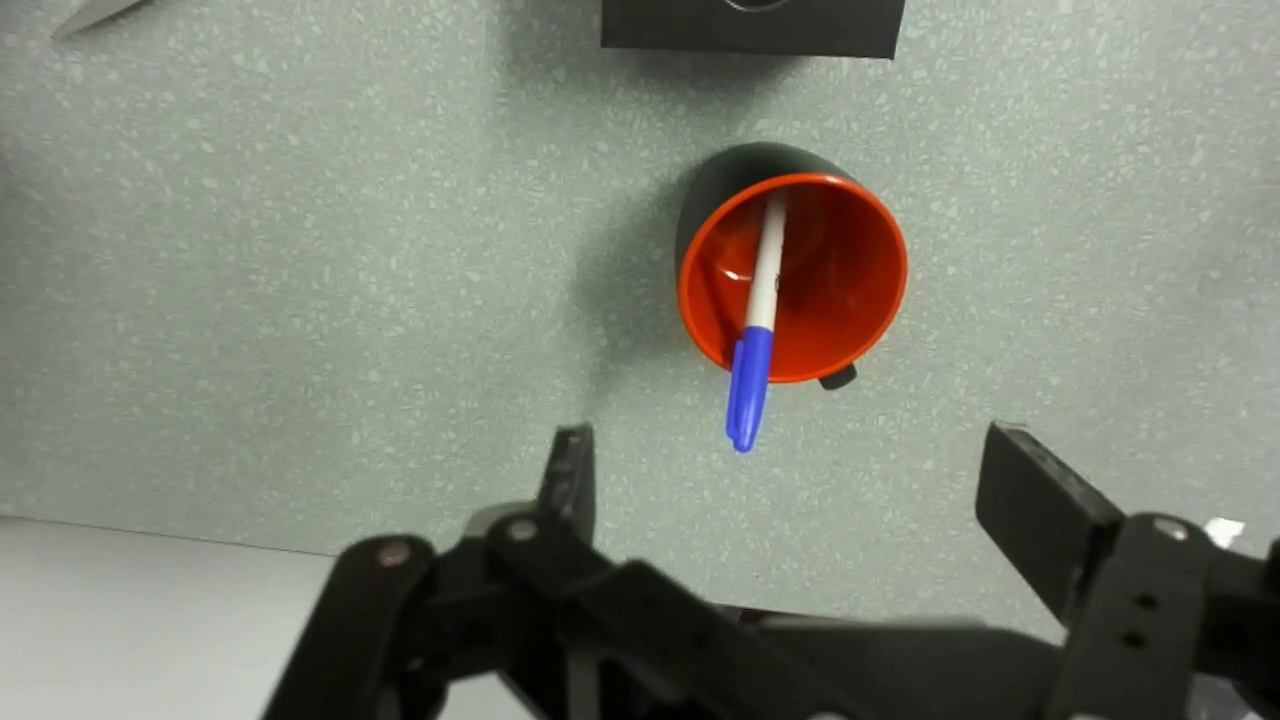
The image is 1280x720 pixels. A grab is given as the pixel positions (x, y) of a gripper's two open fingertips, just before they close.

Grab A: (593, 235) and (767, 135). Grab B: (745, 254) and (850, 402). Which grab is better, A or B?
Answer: B

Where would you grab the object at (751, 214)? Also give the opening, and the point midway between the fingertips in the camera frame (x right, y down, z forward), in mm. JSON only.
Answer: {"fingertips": [[694, 367], [885, 373]], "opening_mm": 80, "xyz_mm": [61, 3, 303]}

